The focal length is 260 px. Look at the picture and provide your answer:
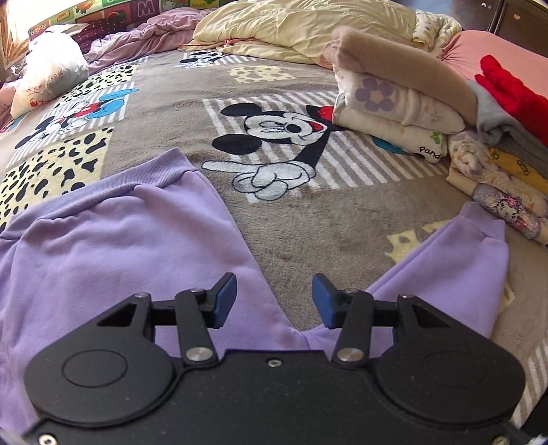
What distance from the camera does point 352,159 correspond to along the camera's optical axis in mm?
325

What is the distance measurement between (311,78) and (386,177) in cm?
35.3

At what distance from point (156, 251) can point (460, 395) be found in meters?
0.229

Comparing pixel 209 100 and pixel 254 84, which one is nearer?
pixel 209 100

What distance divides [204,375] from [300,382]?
0.023 meters

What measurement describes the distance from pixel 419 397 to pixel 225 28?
1.003 metres

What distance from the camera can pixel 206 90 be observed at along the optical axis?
18.42 inches

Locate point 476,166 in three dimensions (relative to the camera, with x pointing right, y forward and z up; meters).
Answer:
(0.281, 0.268, 0.076)

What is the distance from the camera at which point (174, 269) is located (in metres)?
0.199

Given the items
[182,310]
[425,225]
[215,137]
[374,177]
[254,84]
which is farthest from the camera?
[254,84]

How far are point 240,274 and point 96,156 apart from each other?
0.307 metres

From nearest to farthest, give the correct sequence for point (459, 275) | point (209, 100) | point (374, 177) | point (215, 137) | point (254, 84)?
point (459, 275)
point (374, 177)
point (215, 137)
point (209, 100)
point (254, 84)

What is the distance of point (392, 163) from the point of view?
32.7cm

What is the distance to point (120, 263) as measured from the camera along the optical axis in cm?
19.6

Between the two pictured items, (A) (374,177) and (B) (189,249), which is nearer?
(B) (189,249)

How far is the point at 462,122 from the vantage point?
27.7 cm

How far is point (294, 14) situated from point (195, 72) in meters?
0.349

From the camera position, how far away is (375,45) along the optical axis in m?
0.240

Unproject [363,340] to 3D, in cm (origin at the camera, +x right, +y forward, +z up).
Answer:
(2.5, 6.4, -3.4)

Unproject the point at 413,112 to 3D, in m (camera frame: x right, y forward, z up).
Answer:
(0.189, 0.290, 0.149)

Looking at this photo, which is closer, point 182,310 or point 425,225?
point 182,310

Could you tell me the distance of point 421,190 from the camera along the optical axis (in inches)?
11.55

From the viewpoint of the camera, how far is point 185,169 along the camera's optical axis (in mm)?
275
